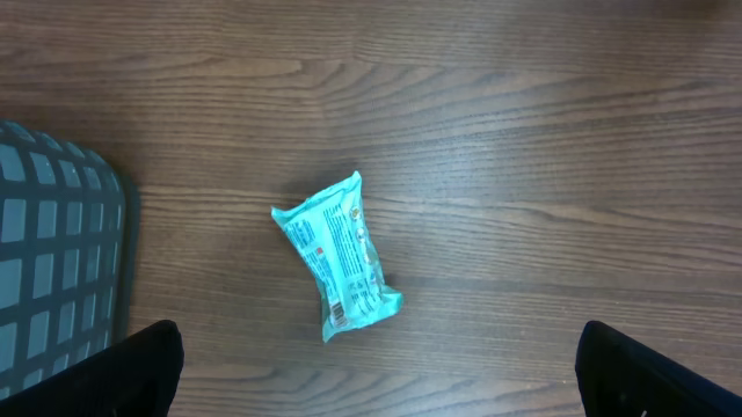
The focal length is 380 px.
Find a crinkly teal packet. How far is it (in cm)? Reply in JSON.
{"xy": [322, 226], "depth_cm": 31.6}
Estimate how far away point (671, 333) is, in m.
0.340
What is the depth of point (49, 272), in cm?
22.9
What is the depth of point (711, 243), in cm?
34.0
